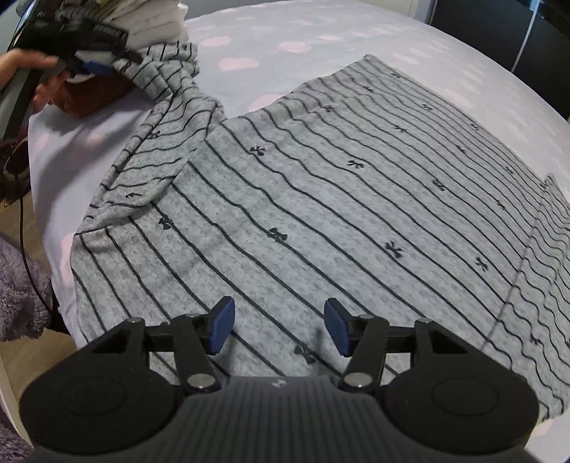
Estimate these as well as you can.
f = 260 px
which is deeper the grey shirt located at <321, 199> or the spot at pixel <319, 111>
the spot at pixel <319, 111>
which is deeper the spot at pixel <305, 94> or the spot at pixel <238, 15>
the spot at pixel <238, 15>
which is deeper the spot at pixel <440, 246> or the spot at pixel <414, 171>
the spot at pixel <414, 171>
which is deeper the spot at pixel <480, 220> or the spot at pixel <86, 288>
the spot at pixel <480, 220>
